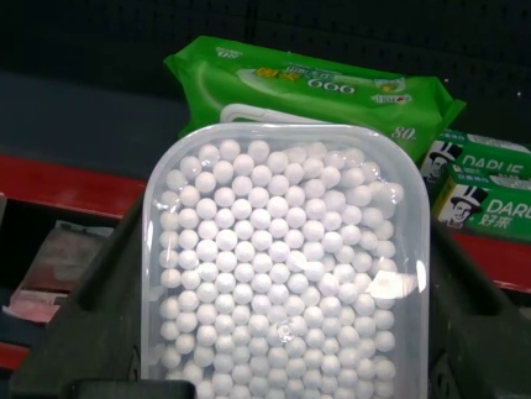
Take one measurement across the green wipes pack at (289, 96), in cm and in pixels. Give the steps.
Actual size ≈ 19.4 cm
Endpoints: (183, 84), (455, 115)
Apparent size = √((455 − 183)² + (115 − 84)²) = 274 px
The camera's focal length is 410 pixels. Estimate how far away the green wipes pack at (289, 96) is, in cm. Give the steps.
Distance = focal length × actual size ÷ apparent size = 410 × 19.4 ÷ 274 = 29.0 cm
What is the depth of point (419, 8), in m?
0.52
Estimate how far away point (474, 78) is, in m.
0.55
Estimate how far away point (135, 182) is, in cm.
35.3
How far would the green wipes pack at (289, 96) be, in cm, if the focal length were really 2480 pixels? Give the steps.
Distance = focal length × actual size ÷ apparent size = 2480 × 19.4 ÷ 274 = 175.6 cm
